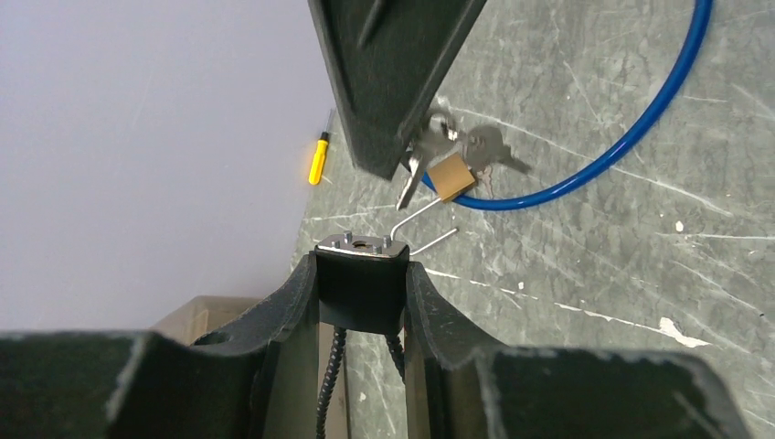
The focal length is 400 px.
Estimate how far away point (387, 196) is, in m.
0.58
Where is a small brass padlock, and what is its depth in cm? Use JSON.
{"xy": [451, 176], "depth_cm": 47.6}
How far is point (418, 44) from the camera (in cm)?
10.5
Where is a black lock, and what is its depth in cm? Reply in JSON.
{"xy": [361, 245], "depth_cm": 14.5}
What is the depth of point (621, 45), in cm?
38.5
